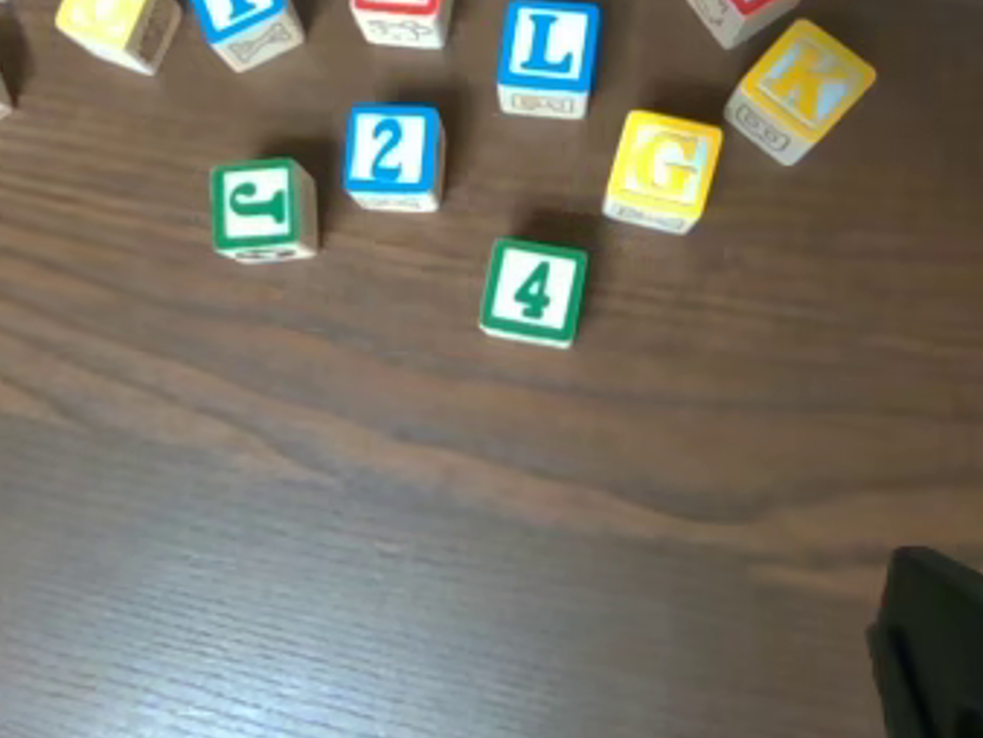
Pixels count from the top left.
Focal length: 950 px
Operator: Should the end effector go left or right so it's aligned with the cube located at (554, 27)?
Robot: Right.
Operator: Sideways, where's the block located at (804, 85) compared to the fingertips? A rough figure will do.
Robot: 14 cm to the right.
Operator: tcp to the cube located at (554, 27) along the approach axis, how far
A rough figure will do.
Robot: 25 cm.
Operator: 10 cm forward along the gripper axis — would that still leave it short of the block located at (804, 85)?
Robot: Yes.
